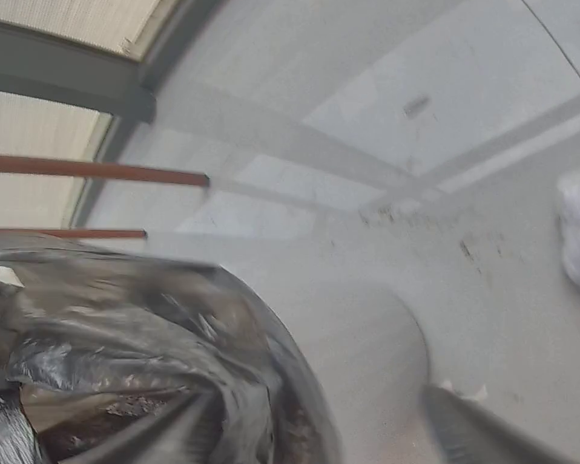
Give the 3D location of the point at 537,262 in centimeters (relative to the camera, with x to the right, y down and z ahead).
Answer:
(21.9, 2.7, 22.5)

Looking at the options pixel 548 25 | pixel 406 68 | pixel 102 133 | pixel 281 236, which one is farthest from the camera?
pixel 102 133

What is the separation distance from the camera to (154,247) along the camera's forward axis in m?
0.788

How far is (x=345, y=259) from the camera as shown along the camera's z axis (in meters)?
0.376

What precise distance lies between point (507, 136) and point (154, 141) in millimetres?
849

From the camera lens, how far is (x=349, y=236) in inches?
14.71

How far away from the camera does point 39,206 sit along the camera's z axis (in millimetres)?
1371

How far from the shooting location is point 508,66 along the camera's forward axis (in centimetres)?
24.3

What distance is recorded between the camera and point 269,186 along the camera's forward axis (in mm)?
480

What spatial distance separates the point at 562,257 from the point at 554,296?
3.5 cm

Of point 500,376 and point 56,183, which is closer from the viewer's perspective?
point 500,376

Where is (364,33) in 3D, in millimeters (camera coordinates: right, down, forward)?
(94, -266, 367)

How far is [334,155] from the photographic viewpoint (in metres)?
0.394

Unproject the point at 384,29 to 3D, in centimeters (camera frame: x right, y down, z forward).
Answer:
(11.5, -26.0, 34.5)

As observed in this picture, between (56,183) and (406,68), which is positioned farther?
(56,183)

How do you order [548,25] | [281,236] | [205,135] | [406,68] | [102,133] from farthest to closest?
[102,133]
[205,135]
[281,236]
[406,68]
[548,25]

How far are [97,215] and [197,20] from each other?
1004 mm

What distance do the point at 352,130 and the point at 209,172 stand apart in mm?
329

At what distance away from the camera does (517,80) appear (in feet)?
0.781

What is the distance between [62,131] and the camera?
38.16 inches

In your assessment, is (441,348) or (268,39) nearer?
(441,348)

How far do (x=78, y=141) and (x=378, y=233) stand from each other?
3.903ft

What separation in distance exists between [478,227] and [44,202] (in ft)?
5.843
